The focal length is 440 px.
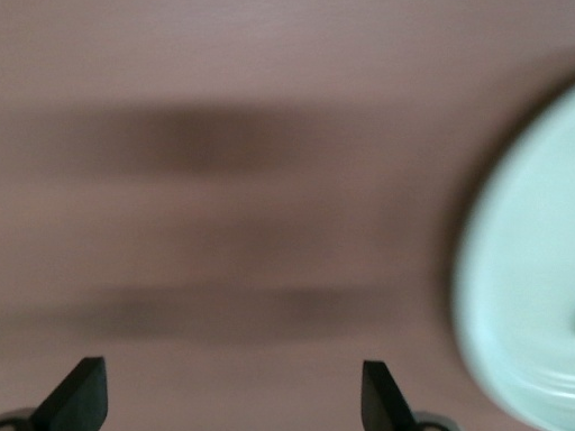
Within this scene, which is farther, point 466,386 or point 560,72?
point 466,386

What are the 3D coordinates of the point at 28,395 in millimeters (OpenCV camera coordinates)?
(-134, 94, 218)

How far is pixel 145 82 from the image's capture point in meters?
0.179

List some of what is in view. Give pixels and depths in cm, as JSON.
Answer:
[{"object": "green plate", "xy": [534, 312], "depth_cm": 22.3}]

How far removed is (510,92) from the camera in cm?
19.3

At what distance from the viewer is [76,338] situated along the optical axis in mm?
211

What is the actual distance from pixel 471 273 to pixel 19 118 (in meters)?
0.207

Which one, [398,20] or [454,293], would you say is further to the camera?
[454,293]

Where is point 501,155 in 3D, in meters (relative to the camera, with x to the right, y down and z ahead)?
(0.097, -0.027, 0.202)

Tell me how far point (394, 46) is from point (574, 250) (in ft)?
0.436

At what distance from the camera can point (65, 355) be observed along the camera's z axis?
0.213 m

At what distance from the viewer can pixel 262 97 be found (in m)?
0.185

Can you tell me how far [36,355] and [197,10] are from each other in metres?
0.182

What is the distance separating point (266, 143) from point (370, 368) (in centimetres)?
10.2

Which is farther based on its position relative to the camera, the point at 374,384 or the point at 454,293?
the point at 454,293

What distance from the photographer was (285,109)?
187 millimetres

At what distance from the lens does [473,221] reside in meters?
0.210

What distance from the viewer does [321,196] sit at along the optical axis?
0.658 feet
